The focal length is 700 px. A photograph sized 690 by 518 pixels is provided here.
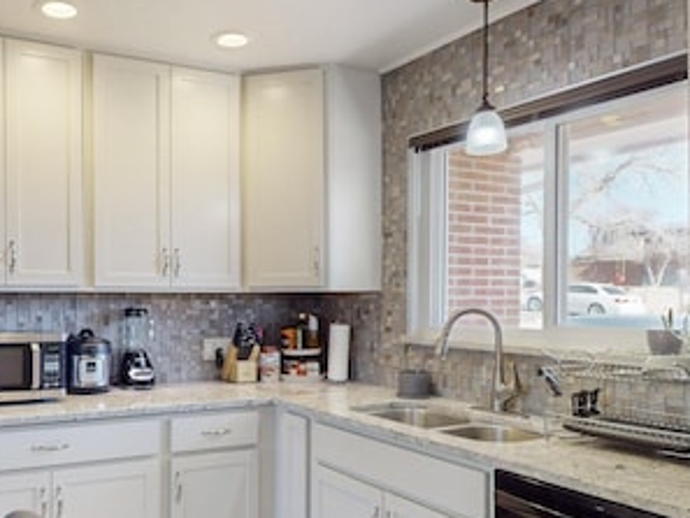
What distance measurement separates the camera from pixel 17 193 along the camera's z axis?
275cm

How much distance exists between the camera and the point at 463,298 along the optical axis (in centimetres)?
315

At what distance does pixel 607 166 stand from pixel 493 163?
545 millimetres

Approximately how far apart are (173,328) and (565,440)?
6.38 feet

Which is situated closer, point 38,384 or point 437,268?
point 38,384

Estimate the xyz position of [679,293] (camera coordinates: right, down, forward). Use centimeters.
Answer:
(105, 12, 237)

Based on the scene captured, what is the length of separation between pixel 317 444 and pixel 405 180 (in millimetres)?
1323

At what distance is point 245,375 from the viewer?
3.34m

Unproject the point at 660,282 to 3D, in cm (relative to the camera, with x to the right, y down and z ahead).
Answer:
(102, 8, 243)

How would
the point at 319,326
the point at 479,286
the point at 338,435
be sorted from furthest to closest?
the point at 319,326 → the point at 479,286 → the point at 338,435

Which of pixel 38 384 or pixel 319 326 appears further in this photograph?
pixel 319 326

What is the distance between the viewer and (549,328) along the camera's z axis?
2.75m

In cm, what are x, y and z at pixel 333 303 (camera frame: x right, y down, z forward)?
(-8, 24, 370)

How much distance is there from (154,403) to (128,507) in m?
0.42

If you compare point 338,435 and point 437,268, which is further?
point 437,268

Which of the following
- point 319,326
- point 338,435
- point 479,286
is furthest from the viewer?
point 319,326

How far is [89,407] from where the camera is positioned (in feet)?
8.46

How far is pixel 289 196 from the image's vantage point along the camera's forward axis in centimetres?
331

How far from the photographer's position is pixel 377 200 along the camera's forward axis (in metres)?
3.45

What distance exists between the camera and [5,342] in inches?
104

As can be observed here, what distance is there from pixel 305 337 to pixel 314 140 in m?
1.02

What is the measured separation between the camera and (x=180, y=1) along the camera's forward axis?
8.48ft

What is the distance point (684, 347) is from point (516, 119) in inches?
42.3
